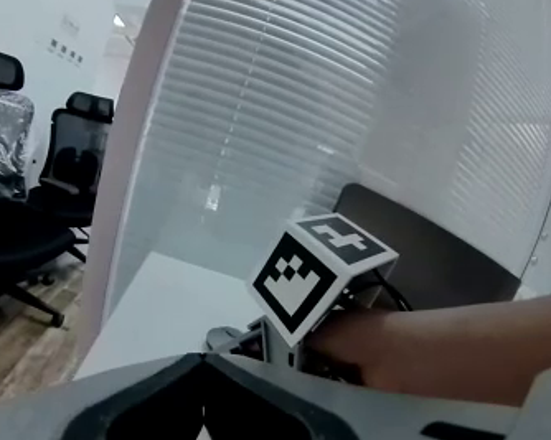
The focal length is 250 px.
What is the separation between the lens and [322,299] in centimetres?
15.9

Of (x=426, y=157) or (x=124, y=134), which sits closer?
(x=124, y=134)

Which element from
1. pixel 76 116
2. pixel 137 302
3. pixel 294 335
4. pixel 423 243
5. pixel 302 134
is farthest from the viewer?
pixel 76 116

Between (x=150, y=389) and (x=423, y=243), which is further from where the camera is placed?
(x=423, y=243)

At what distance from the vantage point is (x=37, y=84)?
3.562ft

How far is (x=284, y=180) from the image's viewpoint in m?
0.49

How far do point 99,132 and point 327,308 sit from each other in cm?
188.8

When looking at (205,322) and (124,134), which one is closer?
(205,322)

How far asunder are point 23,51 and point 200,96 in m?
1.67

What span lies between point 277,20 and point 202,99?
217 millimetres

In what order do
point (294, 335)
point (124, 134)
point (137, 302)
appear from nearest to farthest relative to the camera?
point (294, 335)
point (137, 302)
point (124, 134)

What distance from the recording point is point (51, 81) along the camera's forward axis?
1224 mm

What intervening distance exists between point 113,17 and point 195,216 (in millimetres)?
2717

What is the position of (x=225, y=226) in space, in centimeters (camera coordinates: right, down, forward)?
(-9.7, 1.3, 48.1)

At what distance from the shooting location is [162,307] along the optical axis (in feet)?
0.99

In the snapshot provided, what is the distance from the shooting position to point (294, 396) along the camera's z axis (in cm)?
7.1

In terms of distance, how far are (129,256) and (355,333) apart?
45.3 cm

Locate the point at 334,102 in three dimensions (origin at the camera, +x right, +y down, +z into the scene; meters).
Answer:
(0.121, -0.226, 0.481)

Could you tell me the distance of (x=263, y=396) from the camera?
0.228 ft

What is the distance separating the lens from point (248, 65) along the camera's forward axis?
42.9cm

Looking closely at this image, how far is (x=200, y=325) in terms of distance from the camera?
0.997 ft

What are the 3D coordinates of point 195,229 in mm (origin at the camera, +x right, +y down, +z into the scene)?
(-155, 19, 469)

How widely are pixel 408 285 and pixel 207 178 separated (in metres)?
0.51
